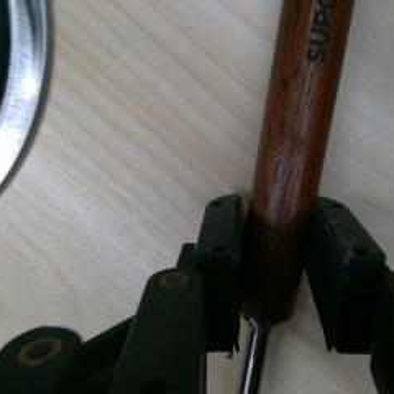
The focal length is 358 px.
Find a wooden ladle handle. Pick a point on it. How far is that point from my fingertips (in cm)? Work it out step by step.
Where the fingertips would meet: pixel (266, 217), depth ≈ 11.2 cm
Wooden ladle handle: pixel (296, 156), depth ≈ 7.8 cm
Ahead = object depth - fingertip depth = 7.8 - 11.2 = -3.4 cm
Right of the fingertips ≈ 0.4 cm
Down from the fingertips ≈ -1.5 cm
Distance = √(ahead² + right² + down²) = √((-3.4)² + 0.4² + (-1.5)²) = 3.7 cm
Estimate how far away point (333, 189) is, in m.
0.11
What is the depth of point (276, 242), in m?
0.08
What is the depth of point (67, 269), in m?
0.12
